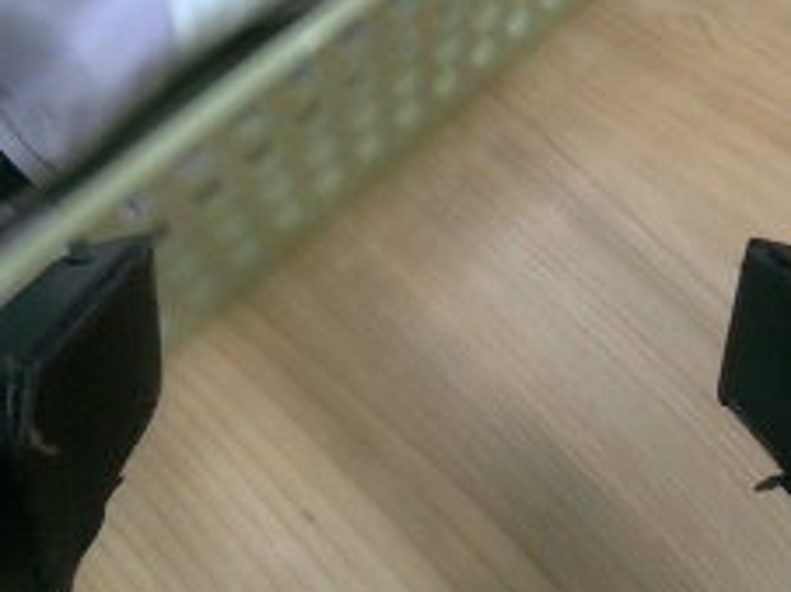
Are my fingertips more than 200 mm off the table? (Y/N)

N

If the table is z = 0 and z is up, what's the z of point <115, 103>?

54 mm

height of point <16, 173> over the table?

53 mm

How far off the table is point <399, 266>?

0 mm

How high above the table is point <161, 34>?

60 mm

